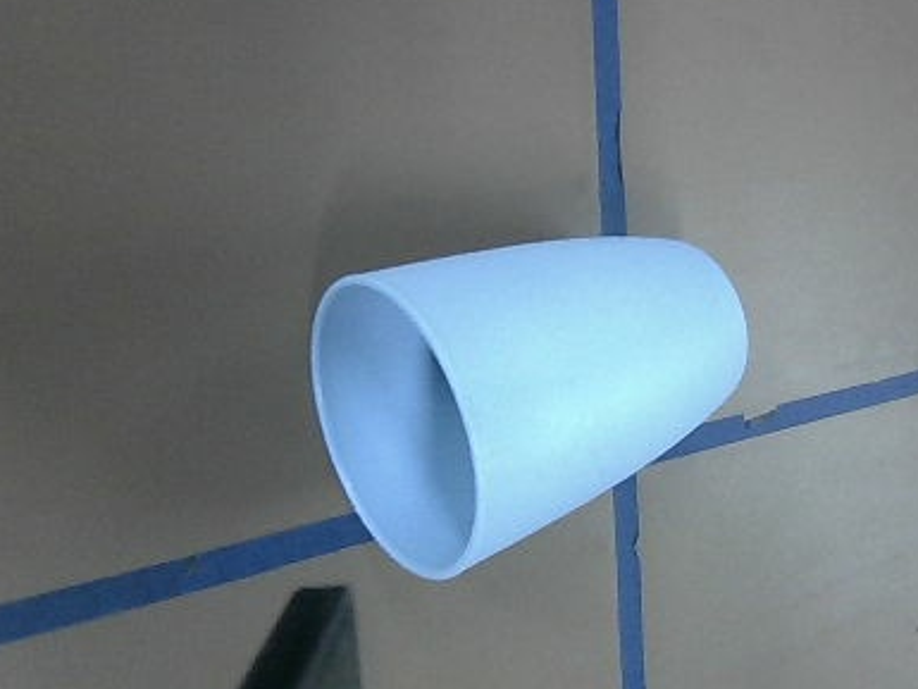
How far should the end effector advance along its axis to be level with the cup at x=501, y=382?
0.11 metres ahead.
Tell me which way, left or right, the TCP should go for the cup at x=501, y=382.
Hmm, left.
